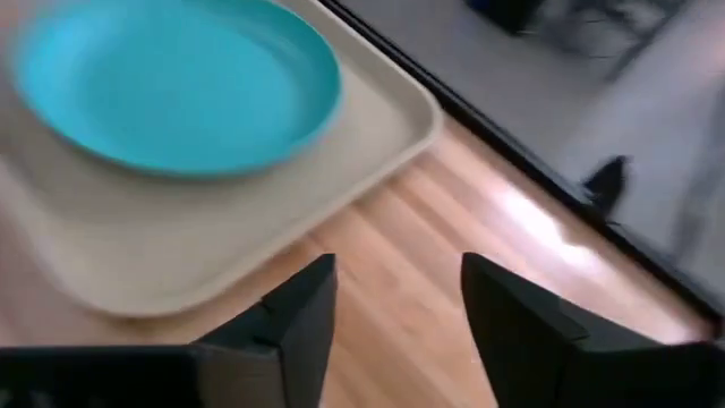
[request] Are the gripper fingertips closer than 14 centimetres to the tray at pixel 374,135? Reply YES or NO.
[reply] NO.
